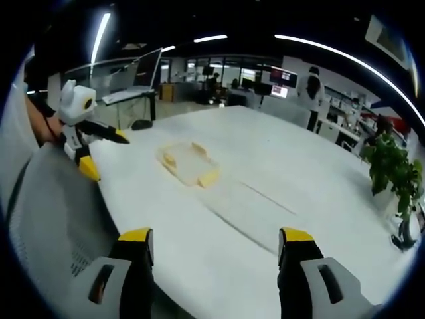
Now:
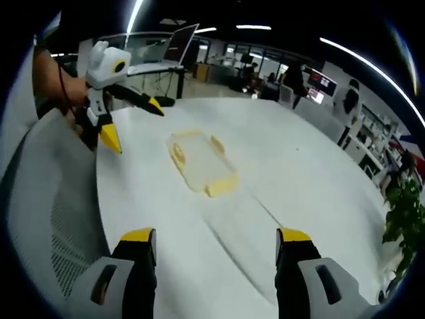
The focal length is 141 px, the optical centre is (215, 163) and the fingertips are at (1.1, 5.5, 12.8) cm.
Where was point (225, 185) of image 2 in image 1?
[213, 177]
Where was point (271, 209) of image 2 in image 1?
[258, 188]
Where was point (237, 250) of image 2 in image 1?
[239, 223]
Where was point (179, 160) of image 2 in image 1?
[170, 165]
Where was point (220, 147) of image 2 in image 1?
[201, 149]
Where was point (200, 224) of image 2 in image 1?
[200, 209]
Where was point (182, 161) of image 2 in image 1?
[173, 165]
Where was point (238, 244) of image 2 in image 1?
[238, 218]
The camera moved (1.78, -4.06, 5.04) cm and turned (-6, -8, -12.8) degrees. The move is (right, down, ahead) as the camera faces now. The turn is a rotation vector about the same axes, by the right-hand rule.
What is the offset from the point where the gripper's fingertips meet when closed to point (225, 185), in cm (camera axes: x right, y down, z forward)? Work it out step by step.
Same point in image 1: (213, 177)
Lens distortion: small
With the camera's turn undone = (213, 177) rotated by (6, 8, 12.8) degrees = (231, 164)
Disparity in y = 164 − 185 = -21 px
Pixels from centre = 164 − 163 = 1 px
Depth = (focal length × move down − pixels from centre × move ahead) / disparity = (141 × (-4.06) − 1 × 5.04) / (-21) = (-572.46 − 5.04) / (-21) = -577.5 / (-21) = 27.5 cm
Right of the camera ≈ 2.1 cm
Down from the camera ≈ 4.4 cm
Offset = (right, down, depth) − fingertips = (2.1, 4.4, 27.5) − (1.1, 5.5, 12.8) = (1.0, -1.1, 14.7) cm
Between the fingers? no
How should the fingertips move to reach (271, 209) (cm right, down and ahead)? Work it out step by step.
Same point in image 1: (258, 188)
Lens distortion: too large to triangulate
Depth by eye ≈ 24.8 cm
Right of the camera ≈ 10.9 cm
Down from the camera ≈ 8.8 cm
Offset = (right, down, depth) − fingertips = (10.9, 8.8, 24.8) − (1.1, 5.5, 12.8) = (9.8, 3.3, 12.0) cm
Between the fingers? no
